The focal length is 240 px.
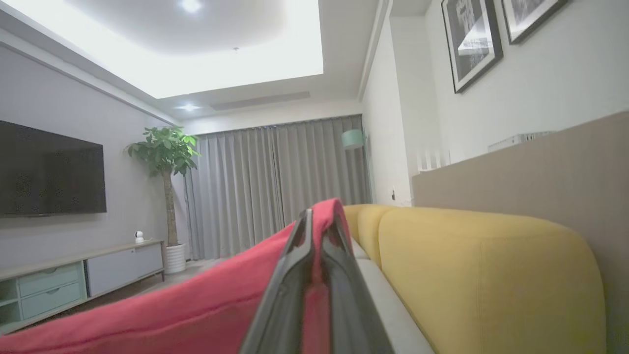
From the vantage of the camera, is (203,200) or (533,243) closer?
(533,243)

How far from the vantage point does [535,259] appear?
0.494 m

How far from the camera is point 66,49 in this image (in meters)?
2.121

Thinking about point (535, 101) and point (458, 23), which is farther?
point (458, 23)

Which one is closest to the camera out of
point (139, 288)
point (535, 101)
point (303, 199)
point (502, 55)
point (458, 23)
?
point (535, 101)

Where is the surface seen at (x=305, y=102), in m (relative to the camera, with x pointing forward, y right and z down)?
(3.862, -0.151, -1.513)

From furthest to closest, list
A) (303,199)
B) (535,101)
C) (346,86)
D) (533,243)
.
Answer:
(303,199), (346,86), (535,101), (533,243)

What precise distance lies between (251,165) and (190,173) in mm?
1065

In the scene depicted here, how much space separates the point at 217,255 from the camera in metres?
3.922

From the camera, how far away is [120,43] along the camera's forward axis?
7.554 feet

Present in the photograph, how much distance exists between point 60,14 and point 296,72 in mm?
2244

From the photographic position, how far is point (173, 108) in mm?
3684

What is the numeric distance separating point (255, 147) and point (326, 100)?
137.0 cm

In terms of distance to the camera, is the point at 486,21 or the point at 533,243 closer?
the point at 533,243

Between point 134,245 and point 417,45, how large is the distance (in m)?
3.194

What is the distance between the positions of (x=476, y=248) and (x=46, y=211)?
285.3 centimetres

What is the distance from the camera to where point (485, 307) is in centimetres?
51.0

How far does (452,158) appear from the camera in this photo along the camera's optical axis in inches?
66.09

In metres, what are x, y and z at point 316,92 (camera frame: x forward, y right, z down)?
(3.598, 0.020, -1.557)

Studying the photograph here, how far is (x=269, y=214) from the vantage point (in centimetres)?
389.9

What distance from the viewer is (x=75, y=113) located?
2318 mm

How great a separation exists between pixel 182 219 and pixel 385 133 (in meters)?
3.345

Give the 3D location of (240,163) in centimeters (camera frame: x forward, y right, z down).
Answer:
(398.3, -122.5, -54.5)
